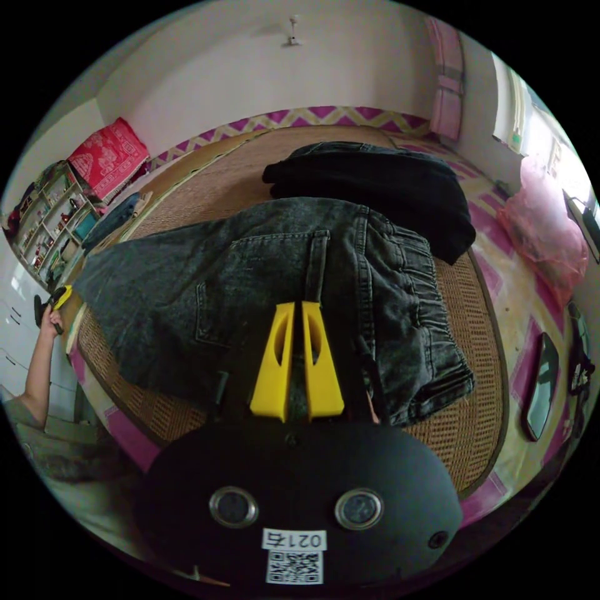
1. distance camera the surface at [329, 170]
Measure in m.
0.257m
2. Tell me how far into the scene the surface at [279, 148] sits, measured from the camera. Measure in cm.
64.7cm
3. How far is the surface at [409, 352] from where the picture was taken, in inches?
5.5in
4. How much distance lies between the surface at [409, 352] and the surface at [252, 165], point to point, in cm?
74.5cm
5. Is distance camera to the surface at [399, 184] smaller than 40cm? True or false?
True
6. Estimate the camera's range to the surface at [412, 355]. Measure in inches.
5.4in
